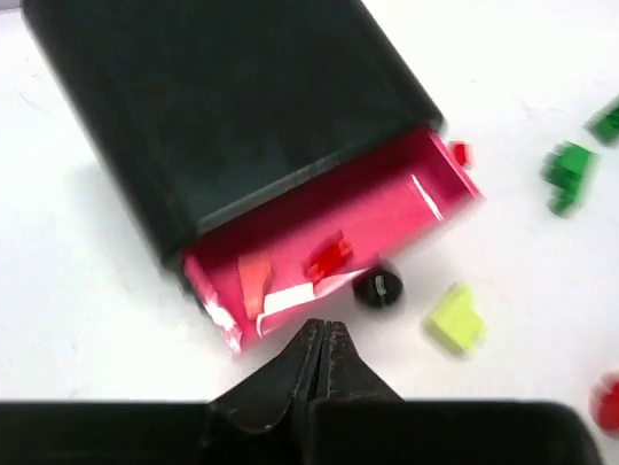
If a radar at the camera scanned the scene, which of the small red lego at pixel (335, 253) or the pale yellow lego at pixel (453, 324) would give the shorter echo delay? Answer: the small red lego
To bring the pale yellow lego at pixel (453, 324) and the gripper together by moving only the pale yellow lego at pixel (453, 324), which way should it go in the camera view: left or right? Answer: left
Scanning the photo from the right edge inward, does the pale yellow lego at pixel (453, 324) show up later than the small red lego at pixel (335, 253)? Answer: no
Suppose a haze effect is added that grows stronger toward the bottom of the picture; which of the pale yellow lego at pixel (453, 324) or the small red lego at pixel (335, 253) looks hazier? Answer: the pale yellow lego
Viewed upside down, would the small red lego at pixel (335, 253) look higher in the photo than the pale yellow lego at pixel (453, 324)? Answer: no
